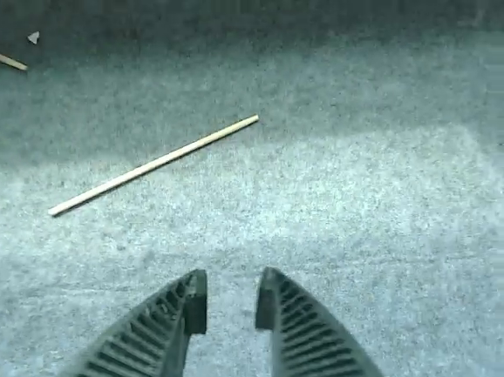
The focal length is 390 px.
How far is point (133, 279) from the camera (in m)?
0.31
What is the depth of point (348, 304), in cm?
31.5
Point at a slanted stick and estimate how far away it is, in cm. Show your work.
Position in the image: (179, 152)
Endpoints: (48, 213), (257, 116)
Size in the image = sqrt((257 - 48)^2 + (213 - 116)^2) = 230 px
Actual size: about 19.4 cm
Depth = focal length * actual size / size in the image = 390 * 19.4 / 230 = 32.9 cm
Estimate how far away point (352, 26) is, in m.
0.38
